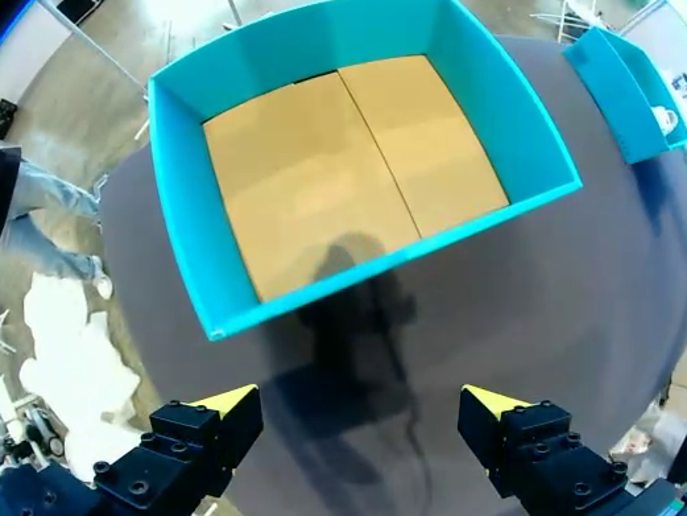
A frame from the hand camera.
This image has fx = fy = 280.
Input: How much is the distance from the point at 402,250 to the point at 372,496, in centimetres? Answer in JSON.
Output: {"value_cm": 39.4}
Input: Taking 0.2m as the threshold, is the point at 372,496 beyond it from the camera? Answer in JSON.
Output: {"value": true}
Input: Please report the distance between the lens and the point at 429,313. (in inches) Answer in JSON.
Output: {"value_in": 13.0}
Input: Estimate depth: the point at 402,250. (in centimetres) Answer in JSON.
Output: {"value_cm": 19.5}
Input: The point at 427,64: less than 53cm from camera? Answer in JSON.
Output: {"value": true}
